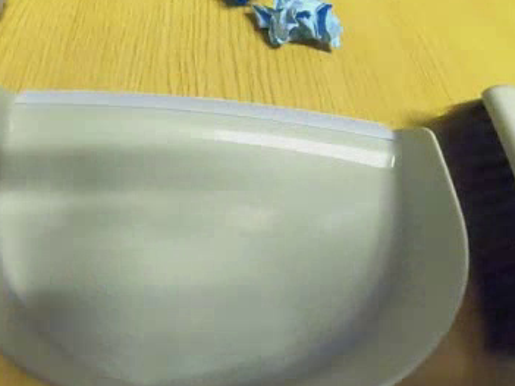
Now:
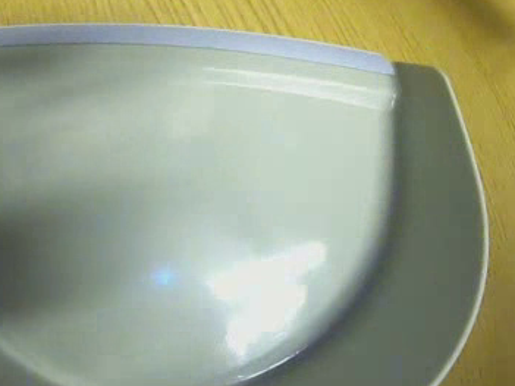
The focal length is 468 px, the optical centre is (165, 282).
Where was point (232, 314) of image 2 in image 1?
[138, 342]
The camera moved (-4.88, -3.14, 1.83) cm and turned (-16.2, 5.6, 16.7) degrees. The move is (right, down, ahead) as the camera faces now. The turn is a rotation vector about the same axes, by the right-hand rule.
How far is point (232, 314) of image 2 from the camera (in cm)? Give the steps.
Match in image 1: (138, 342)
Lens distortion: too large to triangulate
Estimated depth ≈ 15.6 cm
